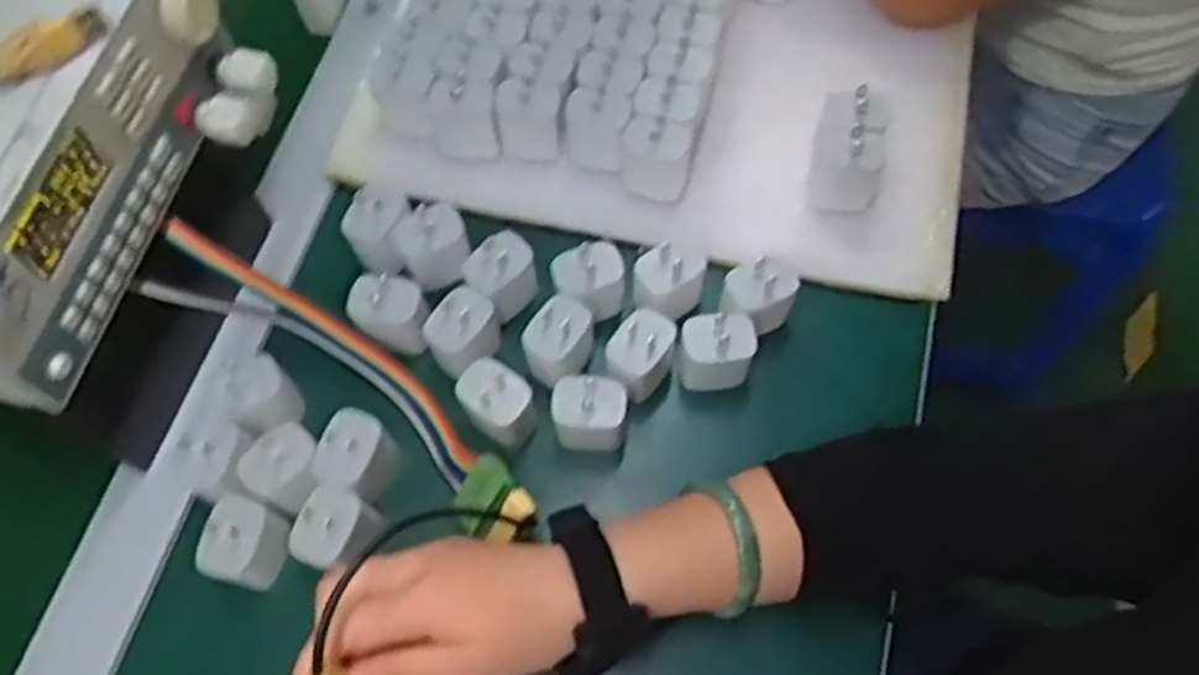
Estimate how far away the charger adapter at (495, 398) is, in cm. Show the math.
Edges: (464, 370), (532, 432)
Real span ≈ 5.3 cm
Span in the image = √((532 − 464)² + (432 − 370)²) = 92 px
Focal length ≈ 880 px
Distance from the camera = focal length × real span / span in the image = 880 × 5.3 / 92 = 50.7 cm
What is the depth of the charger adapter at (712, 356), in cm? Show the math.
Edges: (676, 351), (756, 351)
Real span ≈ 4.7 cm
Span in the image = 756 − 676 = 80 px
Distance from the camera = focal length × real span / span in the image = 880 × 4.7 / 80 = 51.7 cm
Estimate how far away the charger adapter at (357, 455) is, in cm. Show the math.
Edges: (321, 435), (398, 473)
Real span ≈ 4.8 cm
Span in the image = √((398 − 321)² + (473 − 435)²) = 86 px
Distance from the camera = focal length × real span / span in the image = 880 × 4.8 / 86 = 49.1 cm
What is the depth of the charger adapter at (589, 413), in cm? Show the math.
Edges: (589, 374), (589, 452)
Real span ≈ 4.4 cm
Span in the image = 452 − 374 = 78 px
Distance from the camera = focal length × real span / span in the image = 880 × 4.4 / 78 = 49.6 cm
